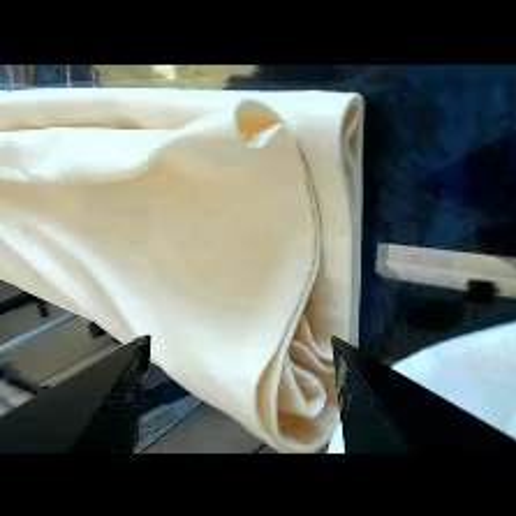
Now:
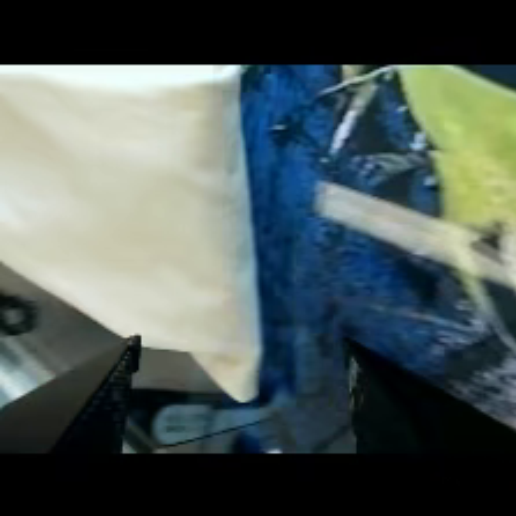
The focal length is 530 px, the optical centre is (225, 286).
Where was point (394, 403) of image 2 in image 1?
on the gripper
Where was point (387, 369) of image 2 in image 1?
on the gripper
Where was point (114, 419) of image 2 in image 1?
on the gripper
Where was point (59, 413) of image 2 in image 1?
on the gripper
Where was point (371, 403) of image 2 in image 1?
on the gripper
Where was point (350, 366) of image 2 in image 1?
on the gripper
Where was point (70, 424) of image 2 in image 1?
on the gripper
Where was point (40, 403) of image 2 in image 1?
on the gripper
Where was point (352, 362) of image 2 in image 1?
on the gripper
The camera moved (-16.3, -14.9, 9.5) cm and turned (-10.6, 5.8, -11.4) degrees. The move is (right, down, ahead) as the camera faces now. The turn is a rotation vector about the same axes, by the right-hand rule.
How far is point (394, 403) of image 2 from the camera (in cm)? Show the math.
In image 1: it moves with the camera, so can't triangulate
Estimated depth ≈ 12.2 cm
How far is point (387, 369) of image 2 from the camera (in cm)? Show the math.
In image 1: it moves with the camera, so can't triangulate
Estimated depth ≈ 13.7 cm
